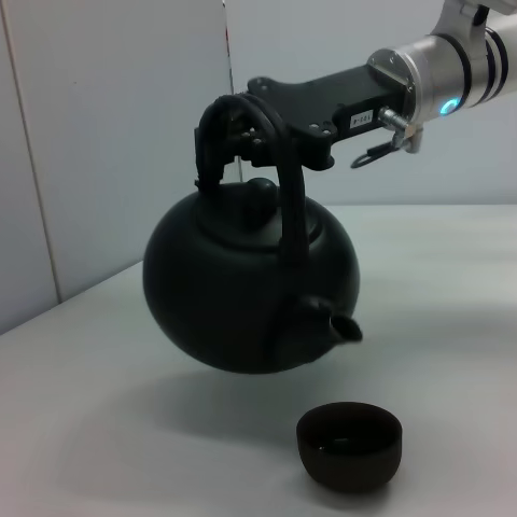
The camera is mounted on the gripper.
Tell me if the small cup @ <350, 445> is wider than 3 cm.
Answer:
Yes
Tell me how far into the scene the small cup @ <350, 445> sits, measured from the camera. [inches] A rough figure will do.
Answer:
14 in
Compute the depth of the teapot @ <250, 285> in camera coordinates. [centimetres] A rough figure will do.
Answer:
33 cm
